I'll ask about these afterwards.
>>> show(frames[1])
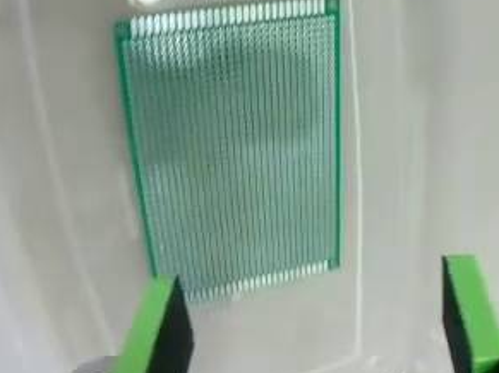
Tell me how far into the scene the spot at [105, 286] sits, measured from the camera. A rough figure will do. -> 10 in
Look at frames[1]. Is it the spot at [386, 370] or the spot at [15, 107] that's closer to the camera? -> The spot at [15, 107]
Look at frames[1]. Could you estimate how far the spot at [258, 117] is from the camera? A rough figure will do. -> 9 in
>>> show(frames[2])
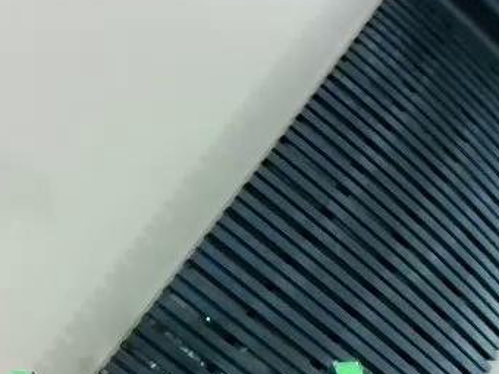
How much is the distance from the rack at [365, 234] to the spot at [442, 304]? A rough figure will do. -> 2 in
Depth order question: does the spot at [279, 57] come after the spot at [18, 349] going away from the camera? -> Yep
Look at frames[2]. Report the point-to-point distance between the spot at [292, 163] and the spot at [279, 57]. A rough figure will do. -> 3 in
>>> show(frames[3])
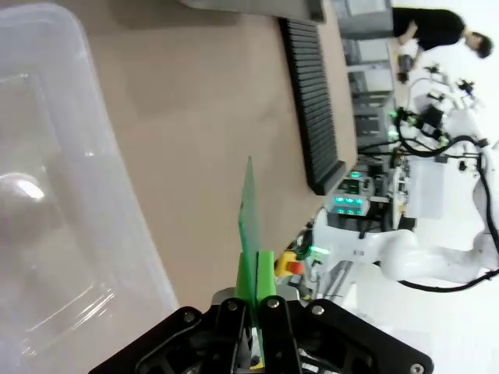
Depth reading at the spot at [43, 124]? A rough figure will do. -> 9 in
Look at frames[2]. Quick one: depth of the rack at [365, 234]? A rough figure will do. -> 10 in
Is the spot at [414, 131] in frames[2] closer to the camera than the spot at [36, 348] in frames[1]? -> Nope
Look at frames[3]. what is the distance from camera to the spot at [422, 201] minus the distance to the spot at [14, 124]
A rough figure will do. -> 79 in
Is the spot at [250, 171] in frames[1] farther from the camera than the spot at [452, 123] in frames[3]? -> Nope
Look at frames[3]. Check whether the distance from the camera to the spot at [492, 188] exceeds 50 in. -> Nope
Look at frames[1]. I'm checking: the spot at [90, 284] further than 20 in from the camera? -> Nope
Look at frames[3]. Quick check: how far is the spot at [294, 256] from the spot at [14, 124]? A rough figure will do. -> 31 in
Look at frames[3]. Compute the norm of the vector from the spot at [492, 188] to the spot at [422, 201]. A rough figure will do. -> 71 in
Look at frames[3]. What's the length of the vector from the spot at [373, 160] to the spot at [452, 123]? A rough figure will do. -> 74 in
